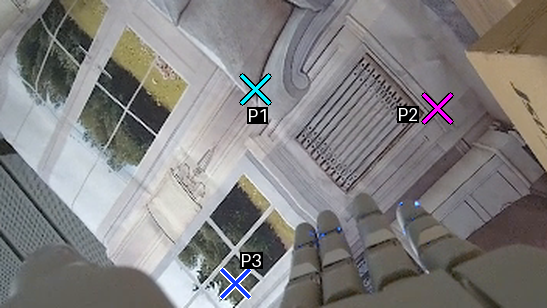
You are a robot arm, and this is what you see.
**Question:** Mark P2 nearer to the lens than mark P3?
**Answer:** yes

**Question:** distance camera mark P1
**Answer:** about 26.9 in

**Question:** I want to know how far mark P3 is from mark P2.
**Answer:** about 20.0 in

